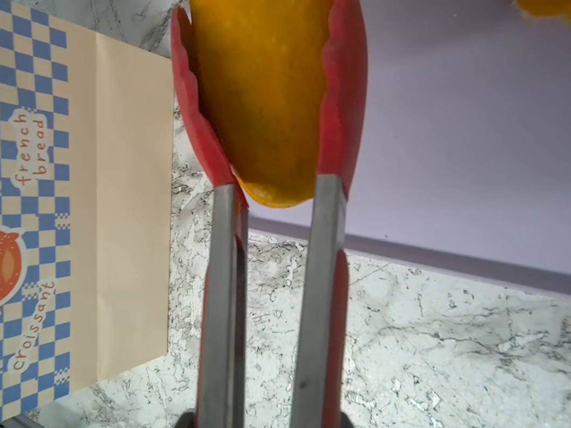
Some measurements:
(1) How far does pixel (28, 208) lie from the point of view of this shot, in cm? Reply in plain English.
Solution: 24.9 centimetres, roughly.
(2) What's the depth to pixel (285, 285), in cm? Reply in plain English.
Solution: Estimated at 28.6 centimetres.
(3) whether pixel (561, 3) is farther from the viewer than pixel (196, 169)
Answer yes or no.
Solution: No
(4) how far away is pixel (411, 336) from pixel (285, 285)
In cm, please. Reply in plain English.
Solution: approx 9.9 centimetres
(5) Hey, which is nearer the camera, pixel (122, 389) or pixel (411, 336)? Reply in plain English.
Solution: Closer: pixel (411, 336)
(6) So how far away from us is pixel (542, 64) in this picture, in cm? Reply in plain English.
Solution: Pixel (542, 64) sits about 19.6 centimetres away.
